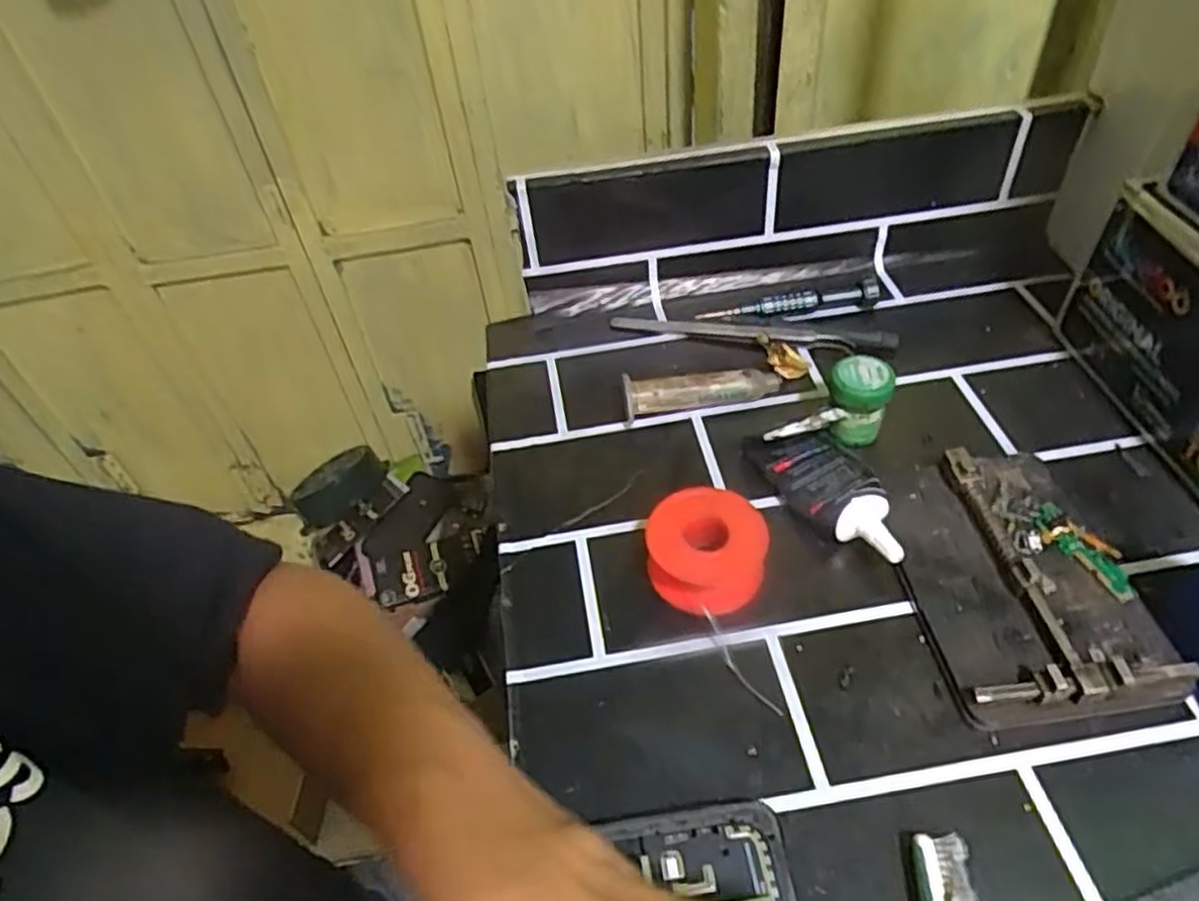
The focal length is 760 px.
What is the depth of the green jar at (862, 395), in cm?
39.7
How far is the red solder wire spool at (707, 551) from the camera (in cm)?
35.1
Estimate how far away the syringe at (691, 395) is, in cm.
43.0
